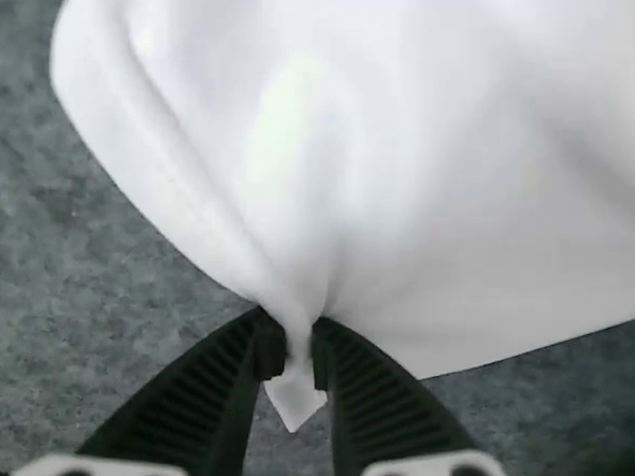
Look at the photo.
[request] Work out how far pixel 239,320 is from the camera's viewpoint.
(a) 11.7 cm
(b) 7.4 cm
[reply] (a)
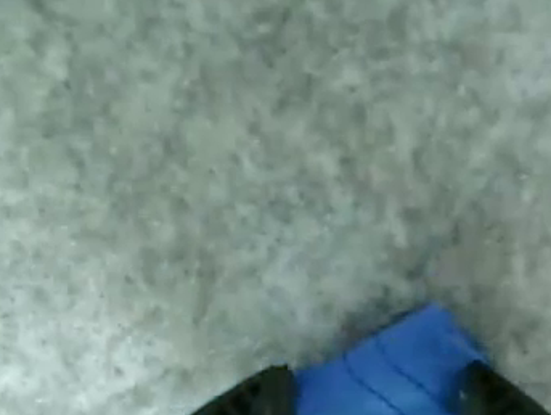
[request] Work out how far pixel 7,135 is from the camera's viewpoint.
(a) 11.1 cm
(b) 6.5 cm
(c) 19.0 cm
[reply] (a)
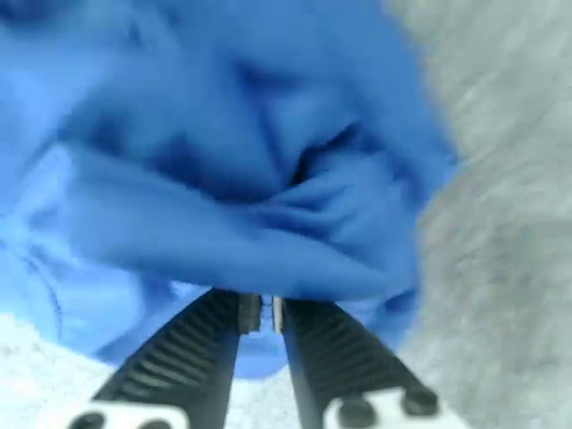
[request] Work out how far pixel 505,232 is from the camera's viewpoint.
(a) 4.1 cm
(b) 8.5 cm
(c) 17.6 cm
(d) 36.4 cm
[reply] (c)
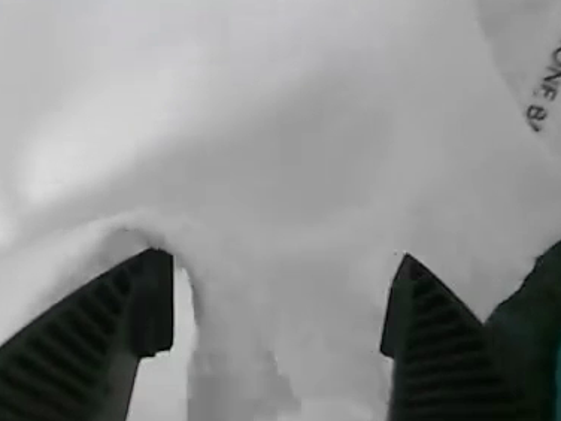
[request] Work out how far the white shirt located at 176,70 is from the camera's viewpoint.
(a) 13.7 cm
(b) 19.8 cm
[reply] (a)
